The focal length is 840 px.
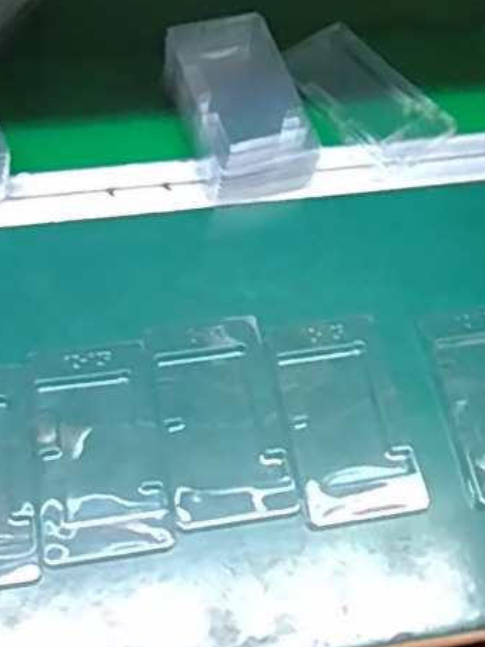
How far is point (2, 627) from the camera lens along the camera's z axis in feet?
1.470

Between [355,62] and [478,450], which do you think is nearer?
[478,450]

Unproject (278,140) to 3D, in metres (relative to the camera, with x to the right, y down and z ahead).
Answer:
(0.025, -0.126, 0.579)

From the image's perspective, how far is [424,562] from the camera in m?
0.495

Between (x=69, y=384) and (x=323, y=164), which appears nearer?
(x=69, y=384)

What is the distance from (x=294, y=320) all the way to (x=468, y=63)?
0.669m

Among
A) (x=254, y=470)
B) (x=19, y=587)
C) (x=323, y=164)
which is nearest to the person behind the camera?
(x=19, y=587)

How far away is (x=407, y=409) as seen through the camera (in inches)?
20.93

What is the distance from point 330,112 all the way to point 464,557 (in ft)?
1.060

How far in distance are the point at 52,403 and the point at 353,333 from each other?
0.196 m

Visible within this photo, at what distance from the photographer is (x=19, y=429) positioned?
497 mm

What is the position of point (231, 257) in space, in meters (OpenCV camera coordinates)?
(-0.007, -0.044, 0.569)

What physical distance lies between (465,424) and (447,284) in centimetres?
9.8

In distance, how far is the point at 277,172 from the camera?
23.08 inches

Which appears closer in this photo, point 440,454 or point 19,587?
point 19,587

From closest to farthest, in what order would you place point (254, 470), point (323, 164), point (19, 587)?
1. point (19, 587)
2. point (254, 470)
3. point (323, 164)

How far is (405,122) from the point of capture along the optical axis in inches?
25.09

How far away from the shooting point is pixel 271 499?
0.499 m

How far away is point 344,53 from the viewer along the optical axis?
663mm

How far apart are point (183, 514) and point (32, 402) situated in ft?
0.370

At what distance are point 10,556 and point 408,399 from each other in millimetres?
255

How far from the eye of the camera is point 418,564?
0.493m

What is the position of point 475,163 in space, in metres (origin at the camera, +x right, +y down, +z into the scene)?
(0.172, -0.118, 0.629)
